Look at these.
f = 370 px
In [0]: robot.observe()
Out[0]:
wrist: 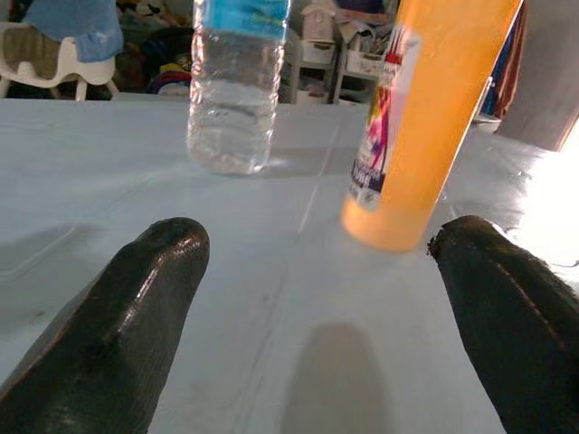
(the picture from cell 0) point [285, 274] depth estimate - 0.181 meters
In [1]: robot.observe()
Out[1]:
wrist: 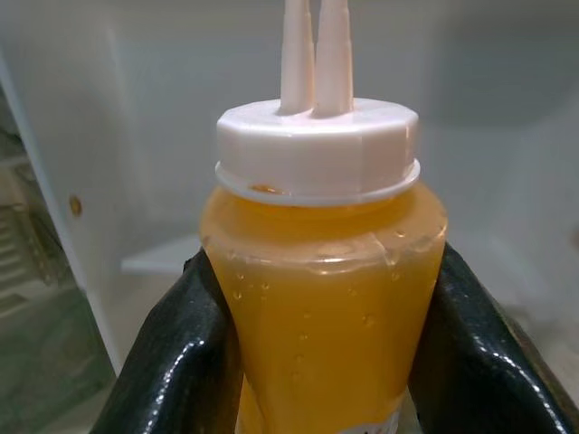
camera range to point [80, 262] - 0.265 meters
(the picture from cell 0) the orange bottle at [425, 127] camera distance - 0.192 meters
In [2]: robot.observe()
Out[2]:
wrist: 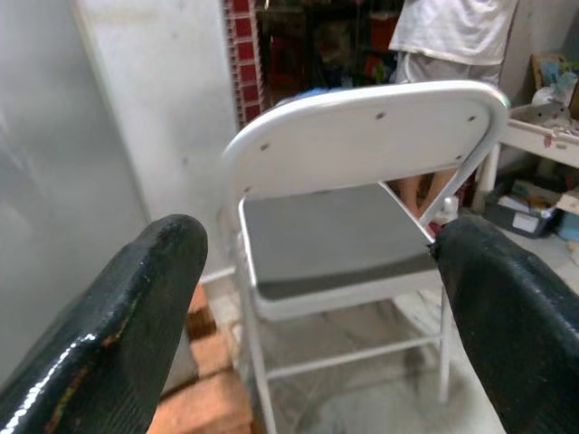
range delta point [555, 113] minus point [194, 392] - 0.459 meters
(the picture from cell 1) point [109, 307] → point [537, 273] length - 0.312 meters
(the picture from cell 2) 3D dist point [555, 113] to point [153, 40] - 1.257 meters
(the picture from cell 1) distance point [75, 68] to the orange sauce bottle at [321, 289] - 0.254 meters
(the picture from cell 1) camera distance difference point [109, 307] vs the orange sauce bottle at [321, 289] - 0.241 meters
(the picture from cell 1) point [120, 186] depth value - 0.287 meters
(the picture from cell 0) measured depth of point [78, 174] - 0.240 meters
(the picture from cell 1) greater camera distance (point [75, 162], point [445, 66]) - point [75, 162]
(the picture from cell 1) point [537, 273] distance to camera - 0.231 meters
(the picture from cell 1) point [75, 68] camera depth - 0.237 meters
